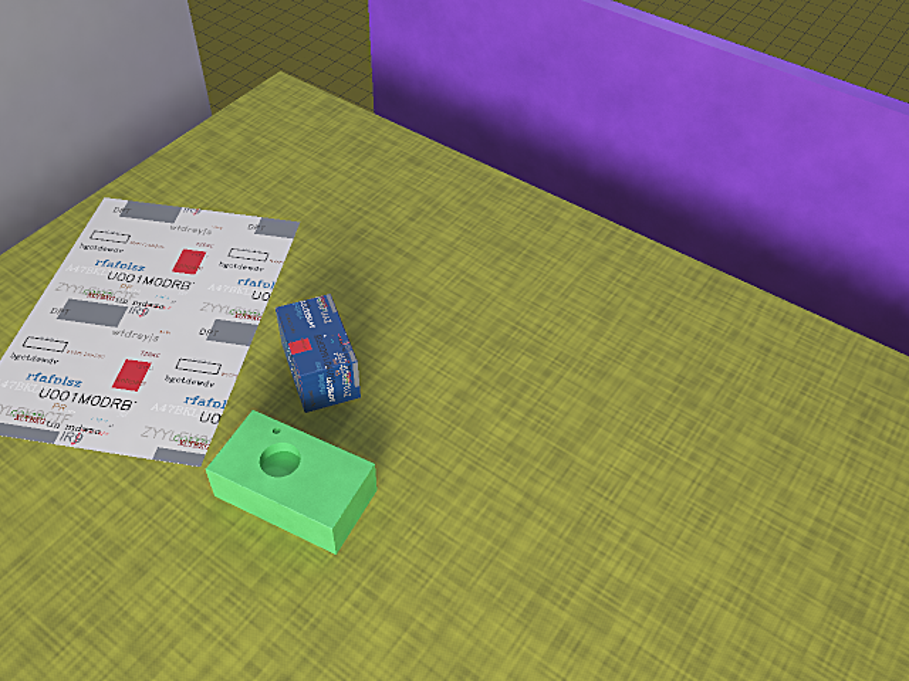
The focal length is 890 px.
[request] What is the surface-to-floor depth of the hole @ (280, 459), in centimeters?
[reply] 1.2 centimeters
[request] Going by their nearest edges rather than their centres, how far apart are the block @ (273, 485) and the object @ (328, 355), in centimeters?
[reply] 3.7 centimeters
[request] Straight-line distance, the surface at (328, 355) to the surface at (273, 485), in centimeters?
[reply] 12.1 centimeters
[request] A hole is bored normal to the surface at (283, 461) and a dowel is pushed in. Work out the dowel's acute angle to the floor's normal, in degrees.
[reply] 0 degrees
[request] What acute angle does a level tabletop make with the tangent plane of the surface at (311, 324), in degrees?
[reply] 0 degrees
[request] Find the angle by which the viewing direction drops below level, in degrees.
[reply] 49 degrees
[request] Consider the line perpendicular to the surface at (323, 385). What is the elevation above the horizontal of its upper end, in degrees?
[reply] 0 degrees
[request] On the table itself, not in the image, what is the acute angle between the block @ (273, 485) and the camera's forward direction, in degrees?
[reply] 66 degrees
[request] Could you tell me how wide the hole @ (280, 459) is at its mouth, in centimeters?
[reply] 3.1 centimeters
